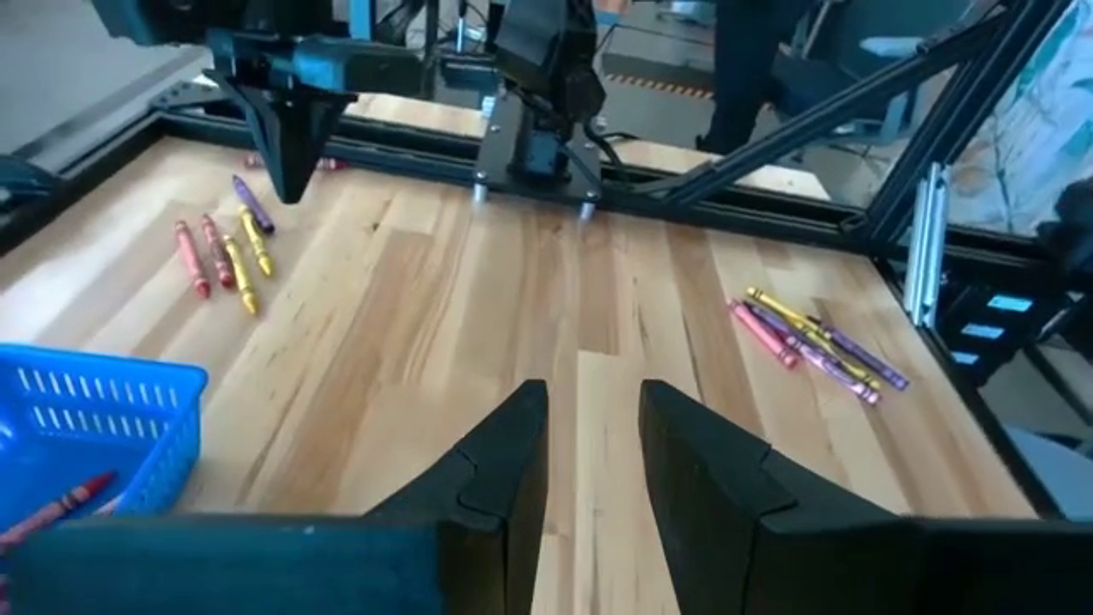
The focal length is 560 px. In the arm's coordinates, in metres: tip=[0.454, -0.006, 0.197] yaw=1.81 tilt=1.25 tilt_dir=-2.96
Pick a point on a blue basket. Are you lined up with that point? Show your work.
Blue basket: pixel (99, 412)
Where the gripper would land, going straight down: below the picture
Gap right in the picture ≈ -0.222 m
Gap up in the picture ≈ 0.117 m
Picture right, in the arm's axes = (cos(yaw), sin(yaw)) = (cos(1.81), sin(1.81)) = (-0.237, 0.972)
Picture up, in the arm's axes = (-sin(yaw), cos(yaw)) = (-0.972, -0.237)
Move = gap right · picture right + gap up · picture up = -0.222 · (-0.237, 0.972) + 0.117 · (-0.972, -0.237) = (-0.061, -0.244) m
Target = tip + move = (0.454, -0.006) + (-0.061, -0.244) = (0.393, -0.250) m
Length of the move = √((-0.061)² + (-0.244)²) = 0.252 m
Lined up (within 0.02 m)? 0.252 ≥ 0.02, so no
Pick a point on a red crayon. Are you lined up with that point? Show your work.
Red crayon: pixel (757, 327)
Where the gripper would land, going straight down: below the picture
Gap right in the picture ≈ 0.191 m
Gap up in the picture ≈ 0.277 m
Picture right, in the arm's axes = (cos(yaw), sin(yaw)) = (cos(1.81), sin(1.81)) = (-0.237, 0.972)
Picture up, in the arm's axes = (-sin(yaw), cos(yaw)) = (-0.972, -0.237)
Move = gap right · picture right + gap up · picture up = 0.191 · (-0.237, 0.972) + 0.277 · (-0.972, -0.237) = (-0.315, 0.120) m
Target = tip + move = (0.454, -0.006) + (-0.315, 0.120) = (0.139, 0.114) m
Length of the move = √((-0.315)² + 0.120²) = 0.337 m
Lined up (within 0.02 m)? 0.337 ≥ 0.02, so no
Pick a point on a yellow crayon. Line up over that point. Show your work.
Yellow crayon: pixel (245, 287)
Where the gripper would land, going straight down: below the picture
Gap right in the picture ≈ -0.204 m
Gap up in the picture ≈ 0.244 m
Picture right, in the arm's axes = (cos(yaw), sin(yaw)) = (cos(1.81), sin(1.81)) = (-0.237, 0.972)
Picture up, in the arm's axes = (-sin(yaw), cos(yaw)) = (-0.972, -0.237)
Move = gap right · picture right + gap up · picture up = -0.204 · (-0.237, 0.972) + 0.244 · (-0.972, -0.237) = (-0.189, -0.256) m
Target = tip + move = (0.454, -0.006) + (-0.189, -0.256) = (0.265, -0.262) m
Length of the move = √((-0.189)² + (-0.256)²) = 0.318 m
Lined up to begin with (within 0.02 m)? 0.318 ≥ 0.02, so no
